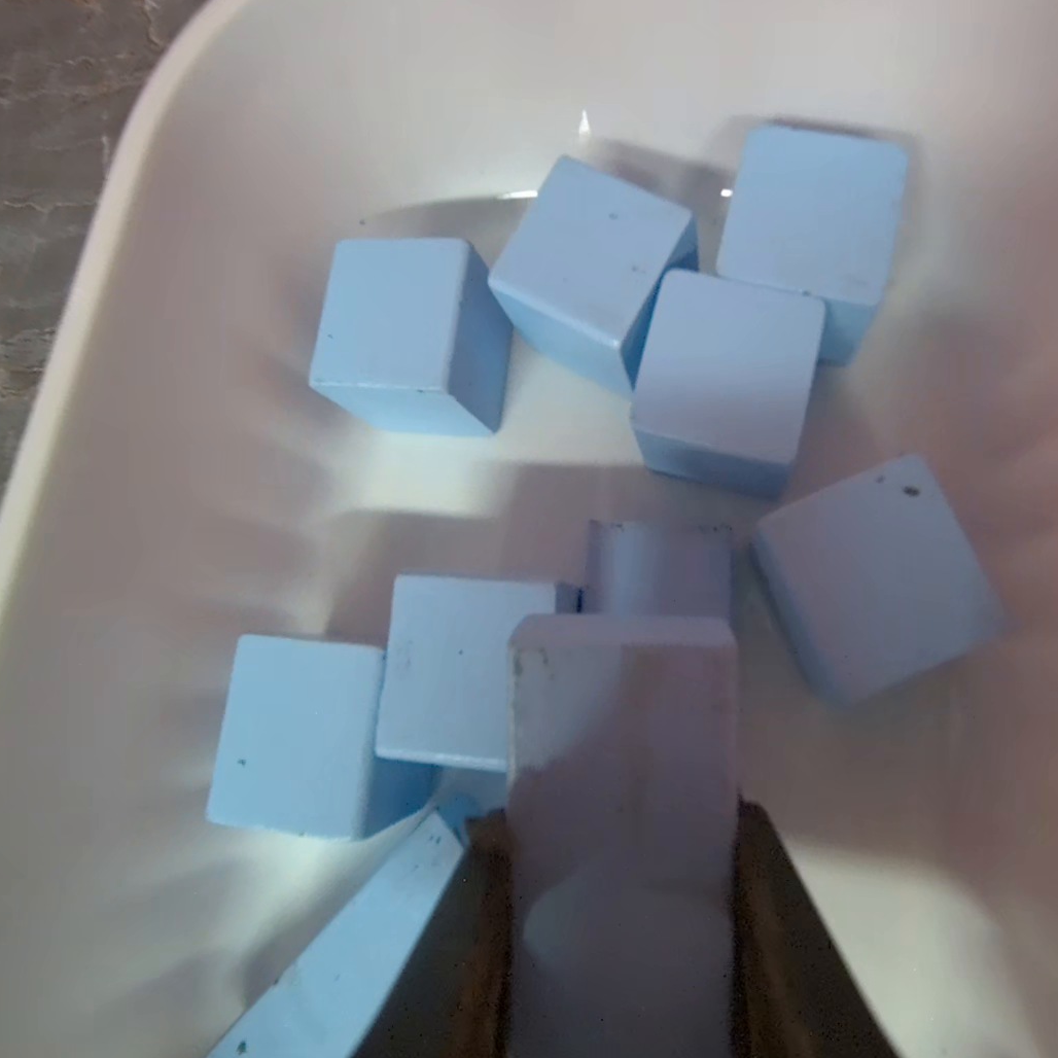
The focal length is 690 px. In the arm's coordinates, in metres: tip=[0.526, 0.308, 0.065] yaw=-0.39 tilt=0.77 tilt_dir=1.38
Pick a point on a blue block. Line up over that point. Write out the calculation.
Blue block: at (622, 712)
Going straight down, the gripper lands at: (612, 858)
Error right in the image ~ 0.004 m
Error up in the image ~ 0.018 m
Image right, in the arm's axes = (cos(yaw), sin(yaw)) = (cos(-0.39), sin(-0.39)) = (0.925, -0.380)
Image up, in the arm's axes = (-sin(yaw), cos(yaw)) = (0.380, 0.925)
Move = error right * image right + error up * image up = 0.004 * (0.925, -0.380) + 0.018 * (0.380, 0.925) = (0.011, 0.015) m
New position = tip + move = (0.526, 0.308) + (0.011, 0.015) = (0.537, 0.323) m
Length of the move = sqrt(0.011**2 + 0.015**2) = 0.019 m
Lined up to begin with (within 0.02 m)? 0.019 < 0.02, so yes
